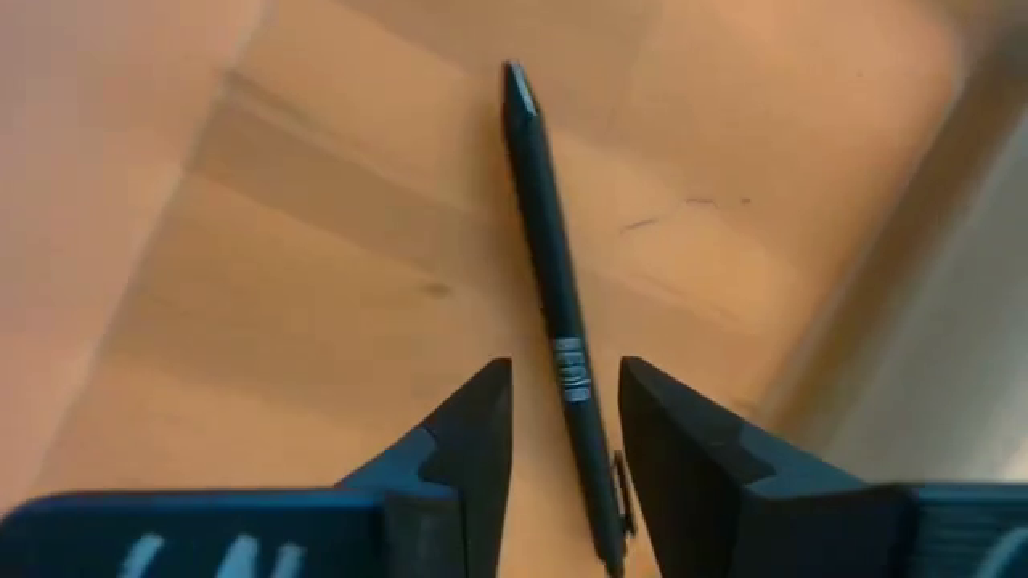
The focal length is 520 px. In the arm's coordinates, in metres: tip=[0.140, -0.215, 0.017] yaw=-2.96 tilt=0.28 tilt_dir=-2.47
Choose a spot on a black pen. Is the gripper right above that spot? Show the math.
Black pen: pixel (545, 227)
Going straight down, the gripper lands at: (537, 338)
Gap right in the picture ≈ 0.000 m
Gap up in the picture ≈ 0.029 m
Picture right, in the arm's axes = (cos(yaw), sin(yaw)) = (cos(-2.96), sin(-2.96)) = (-0.984, -0.181)
Picture up, in the arm's axes = (-sin(yaw), cos(yaw)) = (0.181, -0.984)
Move = gap right * picture right + gap up * picture up = 0.000 * (-0.984, -0.181) + 0.029 * (0.181, -0.984) = (0.005, -0.029) m
Goal = tip + move = (0.140, -0.215) + (0.005, -0.029) = (0.145, -0.244) m
Length of the move = sqrt(0.005^2 + (-0.029)^2) = 0.029 m
Lined up (within 0.02 m)? 0.029 >= 0.02, so no
